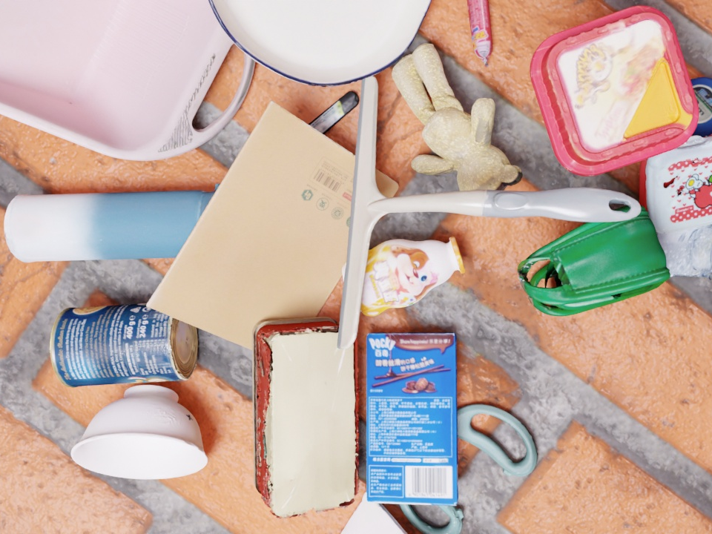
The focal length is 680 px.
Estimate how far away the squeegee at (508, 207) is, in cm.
54.4
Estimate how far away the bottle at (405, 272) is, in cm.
62.5
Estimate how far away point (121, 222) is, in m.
0.60
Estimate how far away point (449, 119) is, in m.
0.59
